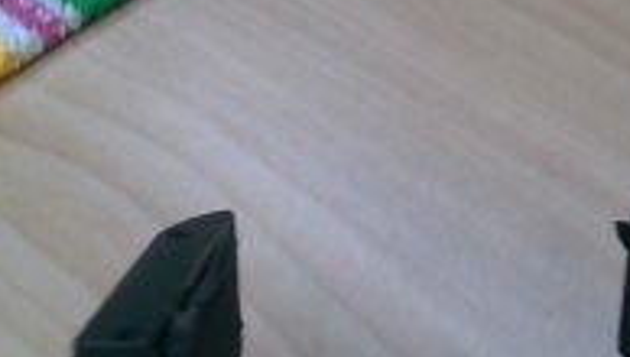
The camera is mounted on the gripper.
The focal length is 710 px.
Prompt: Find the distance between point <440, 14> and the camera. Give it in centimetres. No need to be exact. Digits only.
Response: 17

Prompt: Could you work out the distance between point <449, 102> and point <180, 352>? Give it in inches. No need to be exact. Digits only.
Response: 4

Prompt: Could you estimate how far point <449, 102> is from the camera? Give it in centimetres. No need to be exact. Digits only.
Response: 16

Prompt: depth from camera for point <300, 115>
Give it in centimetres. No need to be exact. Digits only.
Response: 16

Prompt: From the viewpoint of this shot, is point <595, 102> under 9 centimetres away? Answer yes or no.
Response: no

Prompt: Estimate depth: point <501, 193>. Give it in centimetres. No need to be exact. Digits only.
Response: 15

